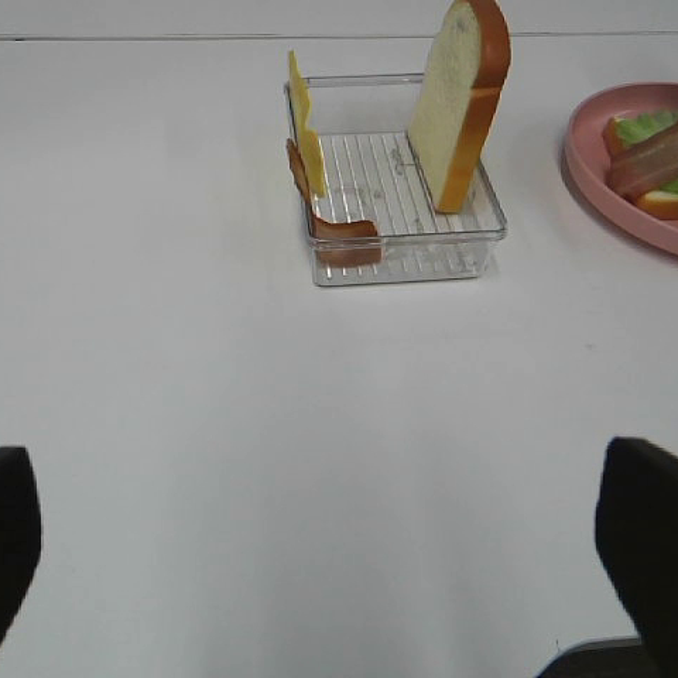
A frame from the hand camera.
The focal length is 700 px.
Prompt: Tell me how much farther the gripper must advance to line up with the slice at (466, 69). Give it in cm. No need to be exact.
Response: ~39 centimeters

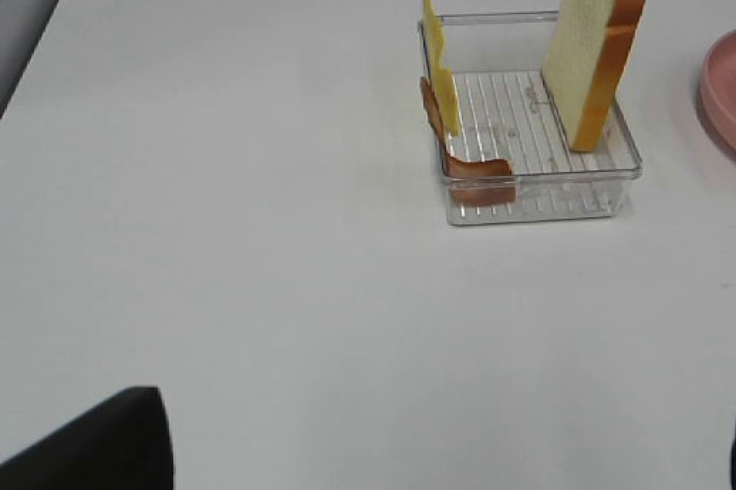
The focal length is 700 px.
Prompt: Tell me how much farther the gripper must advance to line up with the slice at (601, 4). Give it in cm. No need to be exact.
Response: ~39 centimeters

